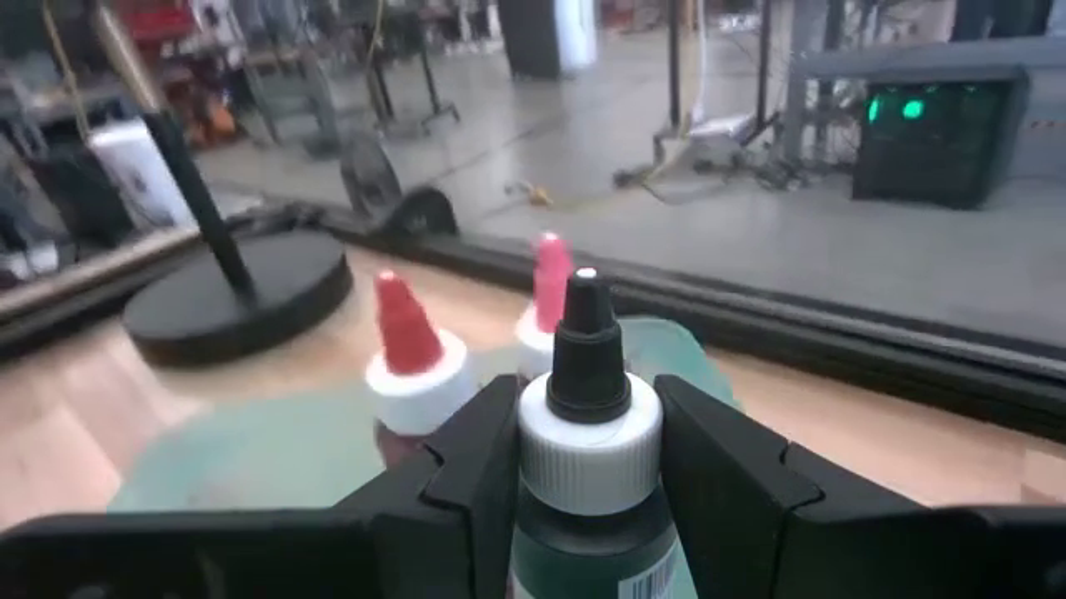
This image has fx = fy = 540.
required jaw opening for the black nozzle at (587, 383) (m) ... 0.01
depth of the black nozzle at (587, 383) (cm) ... 9
